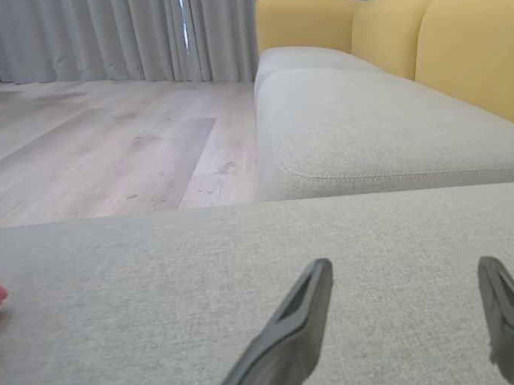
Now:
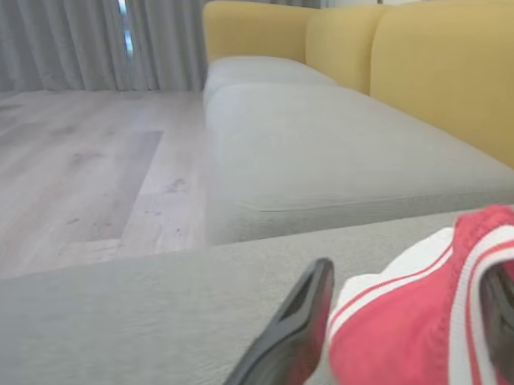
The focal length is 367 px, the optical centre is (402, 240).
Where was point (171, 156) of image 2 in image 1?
[222, 141]
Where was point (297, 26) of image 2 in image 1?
[344, 17]
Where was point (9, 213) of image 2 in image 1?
[76, 188]
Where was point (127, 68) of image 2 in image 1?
[184, 60]
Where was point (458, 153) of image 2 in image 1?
[507, 132]
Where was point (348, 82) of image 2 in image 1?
[393, 69]
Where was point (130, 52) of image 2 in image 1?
[187, 44]
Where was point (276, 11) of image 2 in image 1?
[325, 3]
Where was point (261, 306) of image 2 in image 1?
[316, 245]
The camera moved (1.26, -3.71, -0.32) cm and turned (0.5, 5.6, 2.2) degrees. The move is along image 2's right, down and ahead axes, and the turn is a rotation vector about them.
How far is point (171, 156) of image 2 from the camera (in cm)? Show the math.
Match in image 1: (222, 141)
Lens distortion: small
With the camera's turn undone = (222, 141) rotated by (-0.5, -5.6, -2.2) degrees = (172, 147)
Shift in y = 147 - 156 = -9 px, too small to triangulate
Estimated depth ~ 160.8 cm
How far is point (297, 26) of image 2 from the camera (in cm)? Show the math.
Match in image 1: (344, 17)
Lens distortion: small
With the camera's turn undone = (344, 17) rotated by (-0.5, -5.6, -2.2) degrees = (298, 20)
Shift in y = 20 - 26 = -6 px, too small to triangulate
Estimated depth ~ 236.2 cm
